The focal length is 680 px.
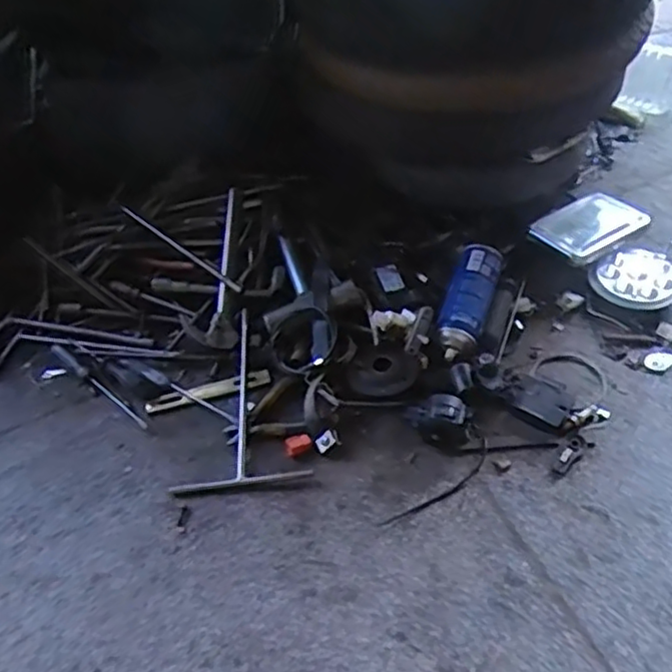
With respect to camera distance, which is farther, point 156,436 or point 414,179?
point 414,179

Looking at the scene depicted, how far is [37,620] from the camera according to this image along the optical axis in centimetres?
78.2

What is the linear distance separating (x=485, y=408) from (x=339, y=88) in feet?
2.018

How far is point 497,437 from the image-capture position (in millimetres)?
861

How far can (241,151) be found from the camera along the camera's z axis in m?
1.199

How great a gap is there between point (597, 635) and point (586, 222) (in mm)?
648

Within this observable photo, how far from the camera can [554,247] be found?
1.058 m

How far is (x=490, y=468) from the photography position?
2.761ft

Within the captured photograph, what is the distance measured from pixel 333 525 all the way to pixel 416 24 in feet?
2.525

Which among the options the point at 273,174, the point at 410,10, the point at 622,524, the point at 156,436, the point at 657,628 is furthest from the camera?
the point at 273,174

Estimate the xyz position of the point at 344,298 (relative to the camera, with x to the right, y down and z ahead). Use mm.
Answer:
(12, -54, 981)

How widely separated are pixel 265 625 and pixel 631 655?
39.0cm

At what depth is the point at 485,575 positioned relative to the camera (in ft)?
2.489

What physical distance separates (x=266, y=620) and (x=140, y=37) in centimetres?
100.1

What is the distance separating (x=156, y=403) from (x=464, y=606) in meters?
0.499

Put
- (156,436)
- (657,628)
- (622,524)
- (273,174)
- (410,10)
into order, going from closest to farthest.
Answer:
(657,628) → (622,524) → (156,436) → (410,10) → (273,174)

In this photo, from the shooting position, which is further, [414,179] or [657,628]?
[414,179]

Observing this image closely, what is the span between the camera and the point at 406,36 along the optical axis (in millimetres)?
1079

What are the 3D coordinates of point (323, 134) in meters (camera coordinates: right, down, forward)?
(-0.020, -0.352, 1.190)

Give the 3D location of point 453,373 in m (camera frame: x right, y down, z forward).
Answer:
(0.162, 0.051, 0.924)

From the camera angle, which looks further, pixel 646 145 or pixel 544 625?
pixel 646 145

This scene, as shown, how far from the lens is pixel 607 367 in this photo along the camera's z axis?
0.944 m

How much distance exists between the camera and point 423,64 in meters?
1.086
